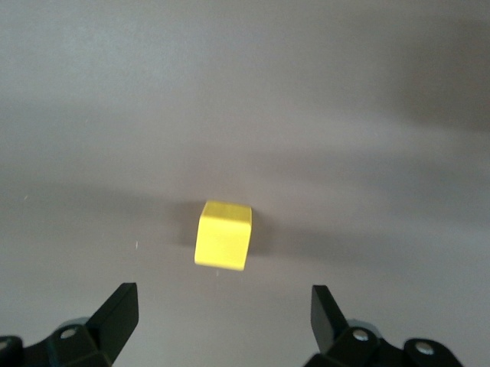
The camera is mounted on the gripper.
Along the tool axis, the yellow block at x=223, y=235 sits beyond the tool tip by 0.117 m.
